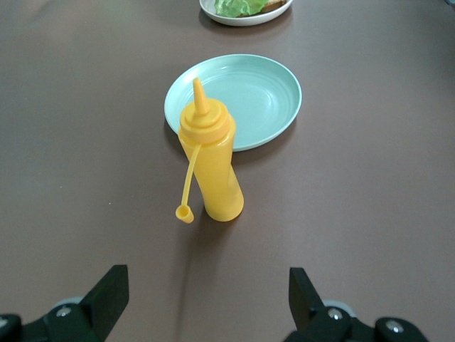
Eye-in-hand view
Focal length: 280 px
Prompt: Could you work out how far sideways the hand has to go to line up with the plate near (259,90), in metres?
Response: 0.061 right

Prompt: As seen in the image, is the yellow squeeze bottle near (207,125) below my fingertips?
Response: no

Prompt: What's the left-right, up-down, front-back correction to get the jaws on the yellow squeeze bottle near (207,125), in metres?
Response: 0.004 left, 0.089 up, 0.046 forward

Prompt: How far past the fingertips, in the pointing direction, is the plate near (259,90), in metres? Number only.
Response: 0.283

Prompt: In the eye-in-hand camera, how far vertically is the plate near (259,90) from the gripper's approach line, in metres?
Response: 0.154 up

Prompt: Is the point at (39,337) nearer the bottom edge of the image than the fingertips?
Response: yes

